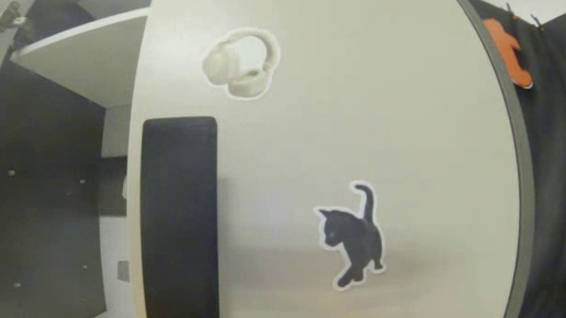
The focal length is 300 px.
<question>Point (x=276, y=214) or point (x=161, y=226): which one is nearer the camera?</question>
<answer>Point (x=161, y=226).</answer>
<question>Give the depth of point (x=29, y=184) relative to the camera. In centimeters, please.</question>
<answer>27.8 centimeters.</answer>
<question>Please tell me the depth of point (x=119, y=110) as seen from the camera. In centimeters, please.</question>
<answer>48.8 centimeters.</answer>
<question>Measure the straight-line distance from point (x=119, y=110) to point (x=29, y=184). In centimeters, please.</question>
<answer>25.2 centimeters.</answer>
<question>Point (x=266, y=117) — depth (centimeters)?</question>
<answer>15.4 centimeters.</answer>
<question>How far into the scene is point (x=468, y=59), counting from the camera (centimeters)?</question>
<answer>18.5 centimeters.</answer>
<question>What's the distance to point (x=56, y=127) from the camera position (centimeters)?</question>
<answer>34.6 centimeters.</answer>
